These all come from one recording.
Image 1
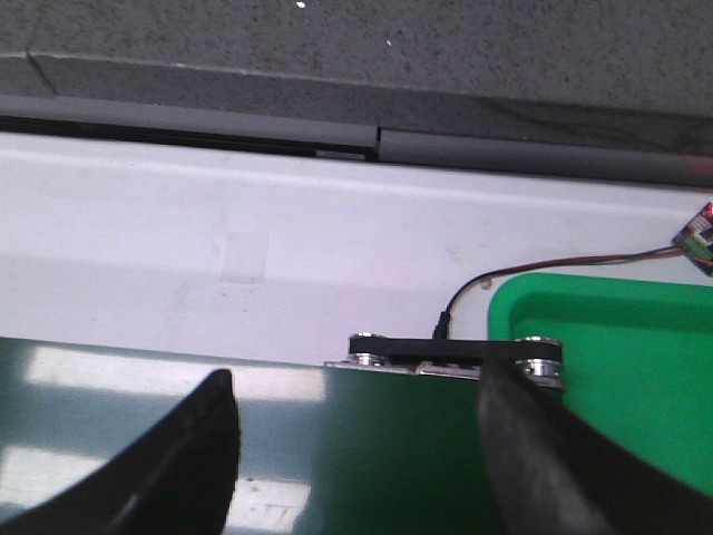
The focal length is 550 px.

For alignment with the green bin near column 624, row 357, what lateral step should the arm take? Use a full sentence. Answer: To line the gripper up with the green bin near column 624, row 357, it needs to move 17.3 cm to the right.
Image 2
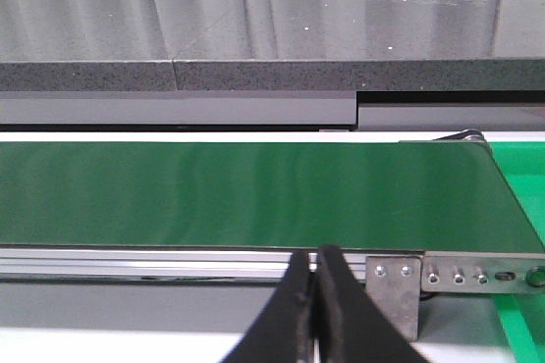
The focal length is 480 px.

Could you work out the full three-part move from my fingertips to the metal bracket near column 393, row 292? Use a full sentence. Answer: Seen from the gripper's frame, the fingertips reach the metal bracket near column 393, row 292 by moving 4.7 cm to the right, 11.7 cm down and 15.6 cm forward.
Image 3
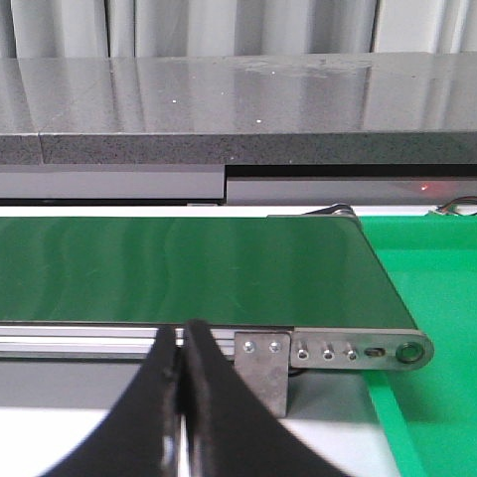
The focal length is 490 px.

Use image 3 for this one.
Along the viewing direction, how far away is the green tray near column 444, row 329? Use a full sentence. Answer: The z-distance from the camera to the green tray near column 444, row 329 is 38.8 cm.
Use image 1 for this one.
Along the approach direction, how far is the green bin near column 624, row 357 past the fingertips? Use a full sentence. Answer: In the gripper's forward direction, the gap from the tips to the green bin near column 624, row 357 measures 21.9 cm.
